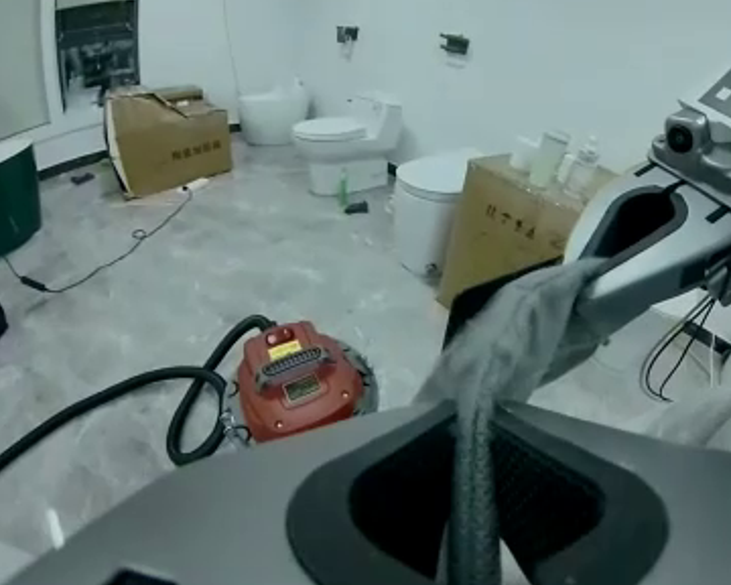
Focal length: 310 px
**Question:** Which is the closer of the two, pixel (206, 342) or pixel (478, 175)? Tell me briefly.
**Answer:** Measured from the camera, the closer of pixel (206, 342) and pixel (478, 175) is pixel (478, 175).

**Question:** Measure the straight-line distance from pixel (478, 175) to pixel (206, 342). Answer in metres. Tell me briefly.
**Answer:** As the crow flies, pixel (478, 175) to pixel (206, 342) is 1.13m.

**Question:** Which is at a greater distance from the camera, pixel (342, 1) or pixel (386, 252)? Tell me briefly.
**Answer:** Measured from the camera, the farther of pixel (342, 1) and pixel (386, 252) is pixel (342, 1).

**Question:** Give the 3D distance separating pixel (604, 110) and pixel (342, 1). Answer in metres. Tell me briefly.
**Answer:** Straight-line distance, pixel (604, 110) to pixel (342, 1): 2.34m.

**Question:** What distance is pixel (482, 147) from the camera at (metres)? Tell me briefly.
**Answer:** Along the camera's viewing axis, pixel (482, 147) is 1.67m out.

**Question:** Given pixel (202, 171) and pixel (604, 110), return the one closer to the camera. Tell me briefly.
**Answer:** Looking at pixel (202, 171) and pixel (604, 110), what sits nearer the lens is pixel (604, 110).

